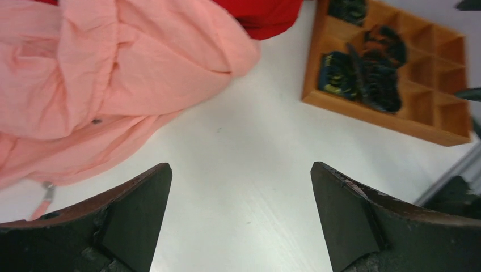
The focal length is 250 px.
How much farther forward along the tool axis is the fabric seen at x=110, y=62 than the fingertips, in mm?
204 mm.
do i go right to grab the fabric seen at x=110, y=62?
No.
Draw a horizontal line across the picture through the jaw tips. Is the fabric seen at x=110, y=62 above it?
Yes.
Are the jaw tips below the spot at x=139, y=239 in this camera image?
No.
